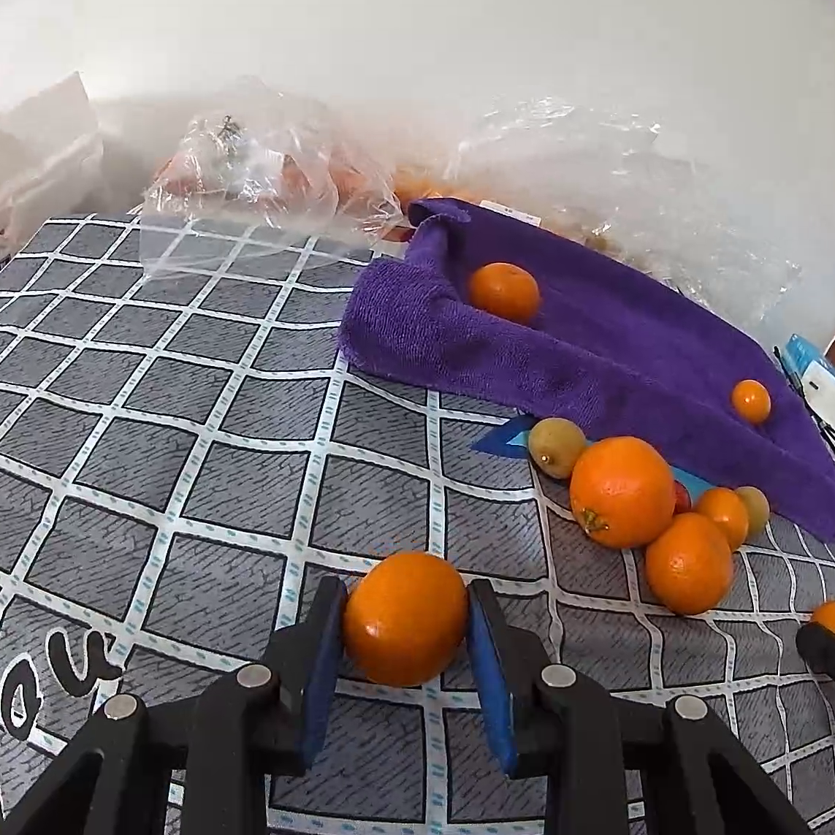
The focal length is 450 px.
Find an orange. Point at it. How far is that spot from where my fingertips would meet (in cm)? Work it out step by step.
Where the fingertips would meet: pixel (403, 595), depth ≈ 13.1 cm
Orange: pixel (405, 617), depth ≈ 9.9 cm
Forward = object depth - fingertip depth = 9.9 - 13.1 = -3.2 cm
Right of the fingertips ≈ 0.0 cm
Down from the fingertips ≈ -0.3 cm
Distance = sqrt(forward^2 + right^2 + down^2) = sqrt((-3.2)^2 + 0.0^2 + (-0.3)^2) = 3.2 cm
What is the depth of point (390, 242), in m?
0.310
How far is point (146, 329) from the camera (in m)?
0.180
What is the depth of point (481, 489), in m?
0.167
